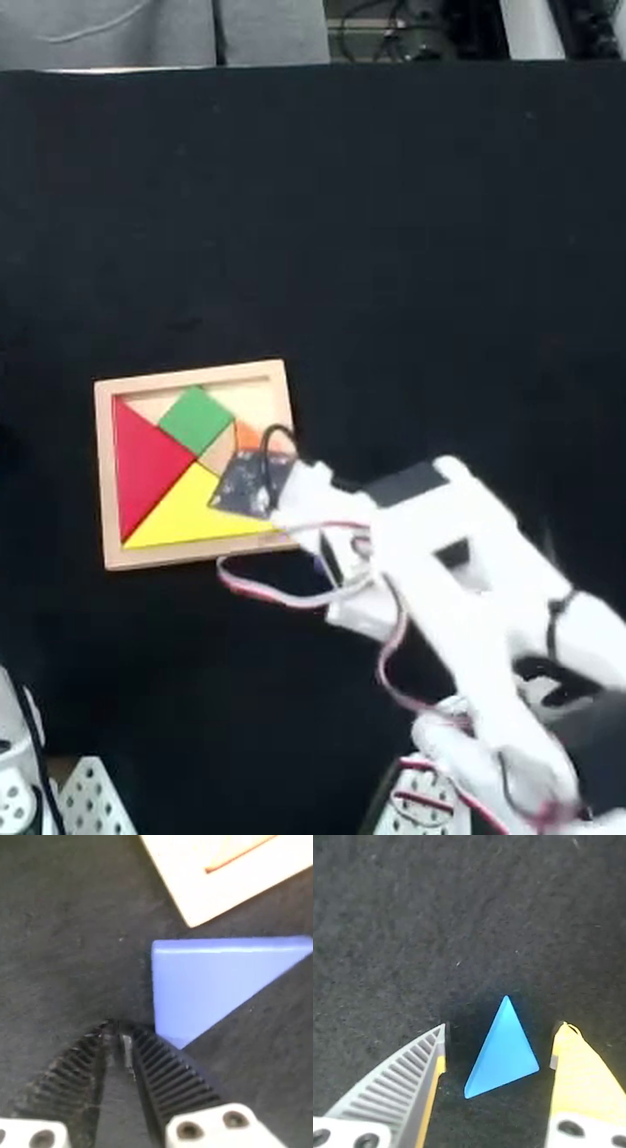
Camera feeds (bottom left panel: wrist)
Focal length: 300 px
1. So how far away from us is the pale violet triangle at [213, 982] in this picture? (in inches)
4.0 inches
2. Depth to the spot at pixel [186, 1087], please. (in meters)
0.091 meters
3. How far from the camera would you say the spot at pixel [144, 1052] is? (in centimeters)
10.7 centimeters
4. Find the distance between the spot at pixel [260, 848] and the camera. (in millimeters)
85 millimeters
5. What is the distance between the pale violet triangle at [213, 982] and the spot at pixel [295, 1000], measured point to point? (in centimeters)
3.3 centimeters
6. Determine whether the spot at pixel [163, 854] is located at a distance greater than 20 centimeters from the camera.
no
